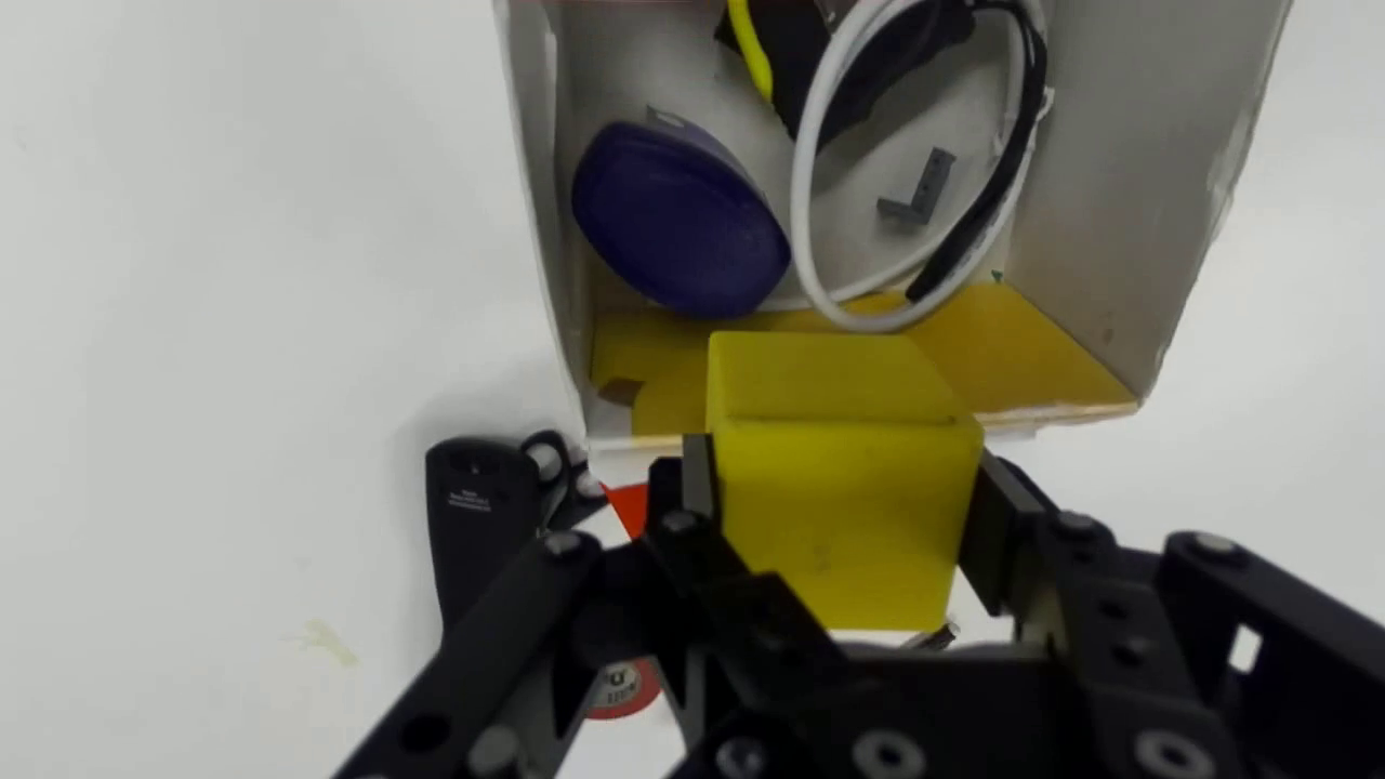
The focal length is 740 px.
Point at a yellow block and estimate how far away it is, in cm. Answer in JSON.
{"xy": [839, 540], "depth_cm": 15.0}
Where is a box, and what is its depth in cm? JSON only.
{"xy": [1152, 205], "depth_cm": 22.3}
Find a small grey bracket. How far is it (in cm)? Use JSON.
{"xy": [920, 194], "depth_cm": 28.4}
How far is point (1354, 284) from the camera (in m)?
0.32
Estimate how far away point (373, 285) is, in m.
0.30
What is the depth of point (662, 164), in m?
0.21
